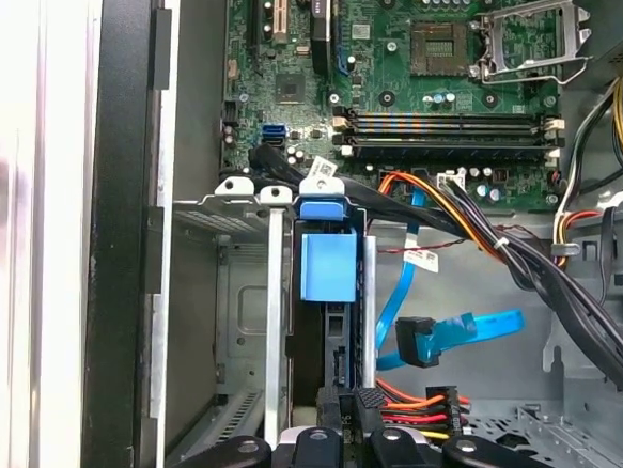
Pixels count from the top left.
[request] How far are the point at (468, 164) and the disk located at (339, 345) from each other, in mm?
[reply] The point at (468, 164) and the disk located at (339, 345) are 189 millimetres apart.
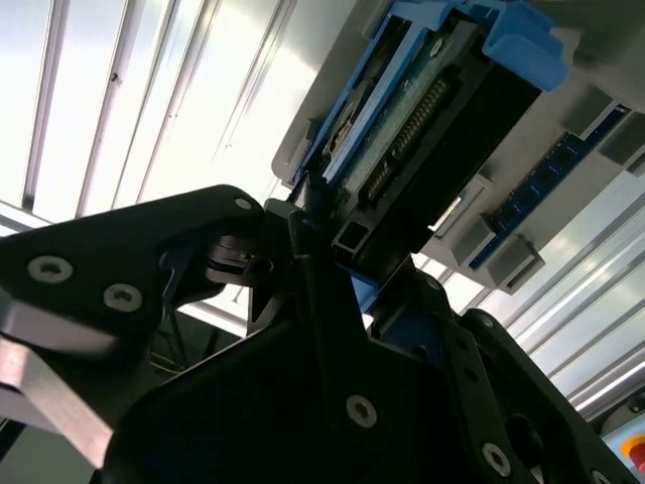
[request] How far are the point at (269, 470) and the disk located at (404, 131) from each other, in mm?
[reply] The point at (269, 470) and the disk located at (404, 131) are 83 millimetres apart.
